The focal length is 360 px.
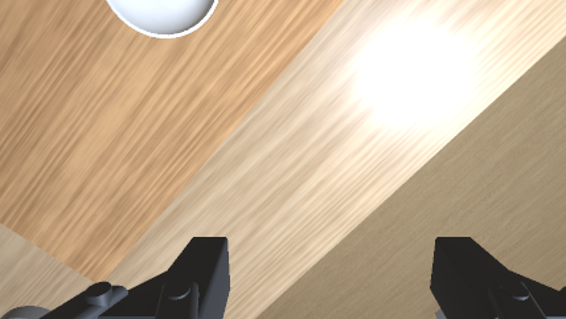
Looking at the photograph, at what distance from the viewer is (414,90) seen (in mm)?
356

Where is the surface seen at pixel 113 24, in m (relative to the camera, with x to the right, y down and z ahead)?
(-0.159, -0.127, 0.333)

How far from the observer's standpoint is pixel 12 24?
333 mm

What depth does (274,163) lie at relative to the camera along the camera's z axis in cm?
38.2

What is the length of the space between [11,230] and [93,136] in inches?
5.94

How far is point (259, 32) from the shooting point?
33.6 cm

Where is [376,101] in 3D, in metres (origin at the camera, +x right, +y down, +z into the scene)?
(0.095, -0.060, 0.360)

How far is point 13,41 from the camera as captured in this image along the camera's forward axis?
338 mm

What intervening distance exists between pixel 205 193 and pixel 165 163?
53mm

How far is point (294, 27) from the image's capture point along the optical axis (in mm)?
334

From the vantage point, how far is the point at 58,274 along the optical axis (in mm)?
427

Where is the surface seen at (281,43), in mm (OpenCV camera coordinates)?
(-1, -112, 339)

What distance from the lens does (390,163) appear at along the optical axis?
0.38 m

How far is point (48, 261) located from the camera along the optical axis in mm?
421
